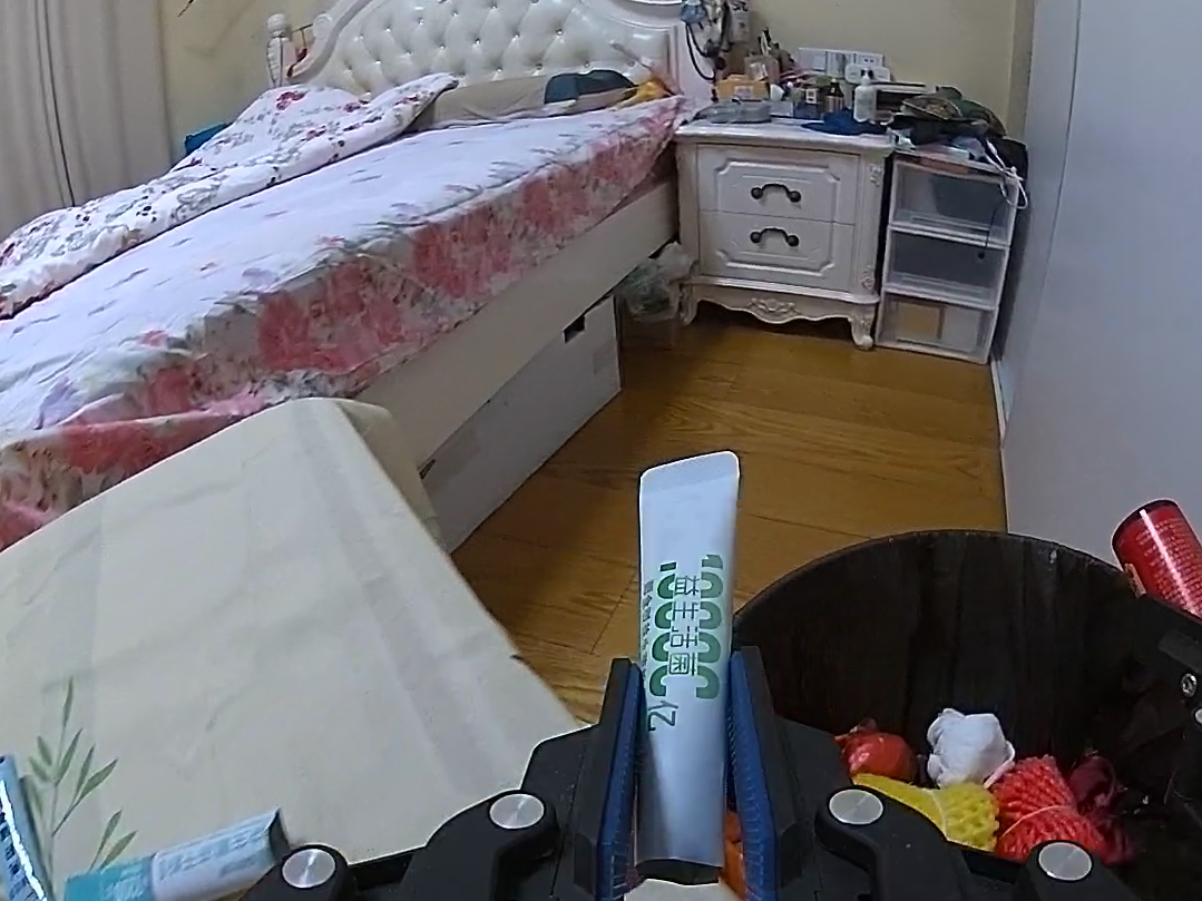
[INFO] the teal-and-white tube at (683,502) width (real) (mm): 15
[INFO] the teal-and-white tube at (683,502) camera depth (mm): 144
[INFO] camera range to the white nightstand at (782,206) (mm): 1551
